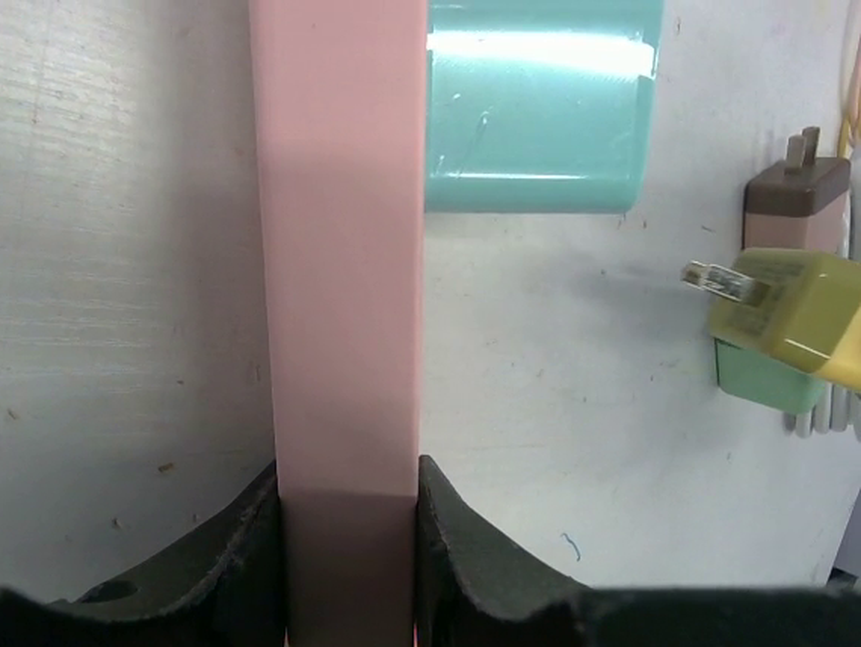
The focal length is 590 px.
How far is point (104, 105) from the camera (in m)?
0.11
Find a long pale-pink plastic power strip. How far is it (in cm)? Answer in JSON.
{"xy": [339, 64], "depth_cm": 8.7}
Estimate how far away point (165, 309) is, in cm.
12.3
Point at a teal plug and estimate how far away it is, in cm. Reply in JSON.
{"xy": [751, 377], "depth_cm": 26.2}
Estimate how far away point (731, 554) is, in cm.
36.2
